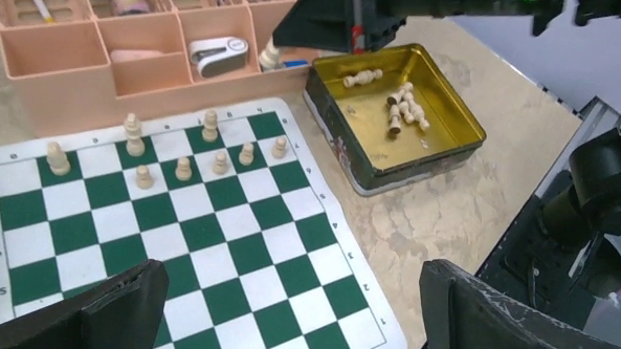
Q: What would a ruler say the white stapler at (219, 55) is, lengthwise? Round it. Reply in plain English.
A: I'd put the white stapler at (219, 55) at 6 centimeters.
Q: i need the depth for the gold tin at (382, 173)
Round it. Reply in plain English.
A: Roughly 48 centimeters from the viewpoint.
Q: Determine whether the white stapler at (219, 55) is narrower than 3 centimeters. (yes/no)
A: No.
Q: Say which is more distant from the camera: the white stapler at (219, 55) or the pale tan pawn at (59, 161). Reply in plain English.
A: Farther: the white stapler
